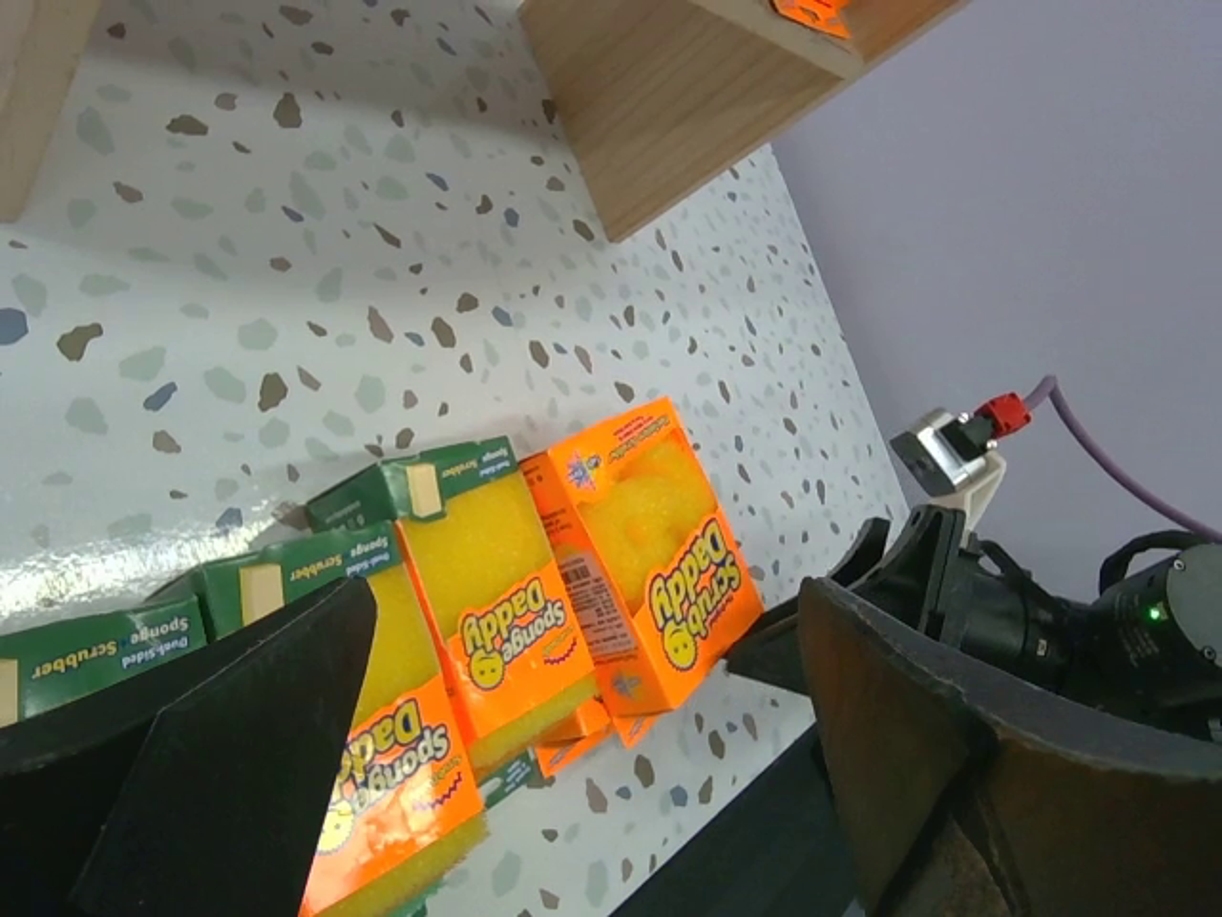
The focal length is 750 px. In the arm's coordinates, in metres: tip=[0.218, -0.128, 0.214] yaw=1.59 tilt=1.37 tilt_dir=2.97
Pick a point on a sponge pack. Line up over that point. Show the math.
Sponge pack: pixel (516, 658)
Spot straight below the gripper: (218, 699)
Offset right in the picture ≈ 0.090 m
Offset up in the picture ≈ 0.019 m
Picture right, in the arm's axes = (cos(yaw), sin(yaw)) = (cos(1.59), sin(1.59)) = (-0.019, 1.000)
Picture up, in the arm's axes = (-sin(yaw), cos(yaw)) = (-1.000, -0.019)
Move = offset right × picture right + offset up × picture up = 0.090 × (-0.019, 1.000) + 0.019 × (-1.000, -0.019) = (-0.021, 0.090) m
Goal = tip + move = (0.218, -0.128) + (-0.021, 0.090) = (0.197, -0.038) m
Distance to move = √((-0.021)² + 0.090²) = 0.092 m
Lined up before the move (within 0.02 m)? 0.092 ≥ 0.02, so no
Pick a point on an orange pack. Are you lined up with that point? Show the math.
Orange pack: pixel (663, 597)
Spot straight below the gripper: (218, 699)
Offset right in the picture ≈ 0.161 m
Offset up in the picture ≈ 0.056 m
Picture right, in the arm's axes = (cos(yaw), sin(yaw)) = (cos(1.59), sin(1.59)) = (-0.019, 1.000)
Picture up, in the arm's axes = (-sin(yaw), cos(yaw)) = (-1.000, -0.019)
Move = offset right × picture right + offset up × picture up = 0.161 × (-0.019, 1.000) + 0.056 × (-1.000, -0.019) = (-0.059, 0.160) m
Goal = tip + move = (0.218, -0.128) + (-0.059, 0.160) = (0.159, 0.032) m
Distance to move = √((-0.059)² + 0.160²) = 0.171 m
Lined up (within 0.02 m)? 0.171 ≥ 0.02, so no
